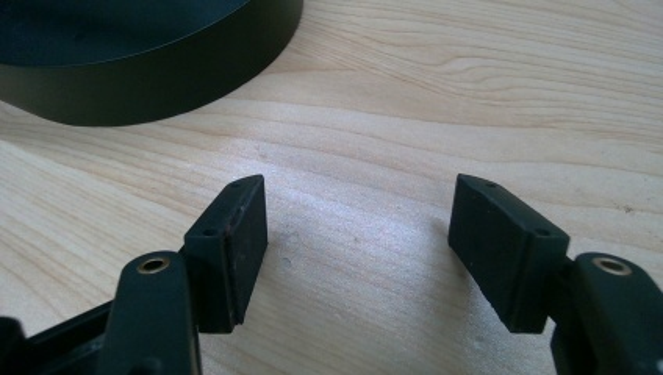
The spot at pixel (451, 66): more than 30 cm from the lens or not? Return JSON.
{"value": false}
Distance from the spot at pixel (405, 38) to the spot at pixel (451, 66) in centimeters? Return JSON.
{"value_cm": 2.5}
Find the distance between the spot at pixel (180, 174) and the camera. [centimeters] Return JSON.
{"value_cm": 11.9}
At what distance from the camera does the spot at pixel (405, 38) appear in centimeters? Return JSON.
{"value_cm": 15.1}
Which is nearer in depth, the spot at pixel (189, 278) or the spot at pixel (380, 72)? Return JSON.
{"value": "spot at pixel (189, 278)"}
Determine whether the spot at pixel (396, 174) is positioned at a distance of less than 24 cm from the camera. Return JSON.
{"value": true}
